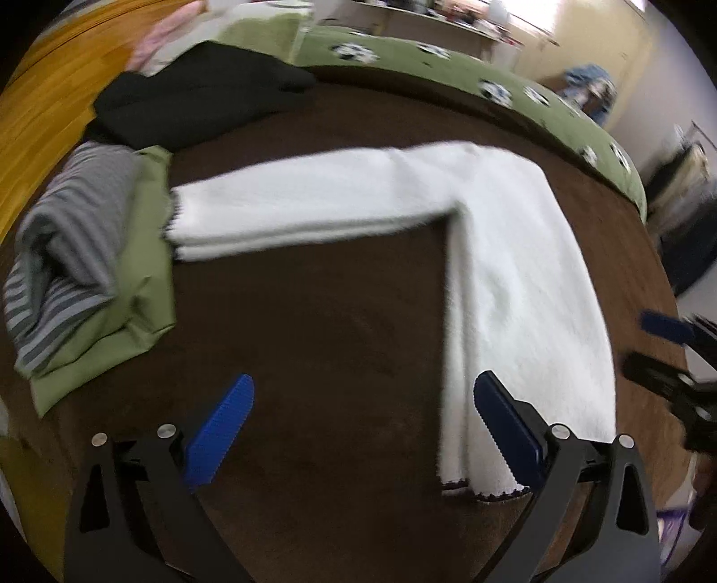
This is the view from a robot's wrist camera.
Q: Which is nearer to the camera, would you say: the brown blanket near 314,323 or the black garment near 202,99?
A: The brown blanket
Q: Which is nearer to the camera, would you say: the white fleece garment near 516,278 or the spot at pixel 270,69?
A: The white fleece garment near 516,278
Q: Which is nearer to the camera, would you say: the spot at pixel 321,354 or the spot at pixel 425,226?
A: The spot at pixel 321,354
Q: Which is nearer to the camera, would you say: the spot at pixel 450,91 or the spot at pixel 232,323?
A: The spot at pixel 232,323
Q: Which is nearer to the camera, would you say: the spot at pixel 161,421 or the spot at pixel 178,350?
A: The spot at pixel 161,421
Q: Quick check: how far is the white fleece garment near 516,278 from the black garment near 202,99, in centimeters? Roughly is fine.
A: ~64 centimeters
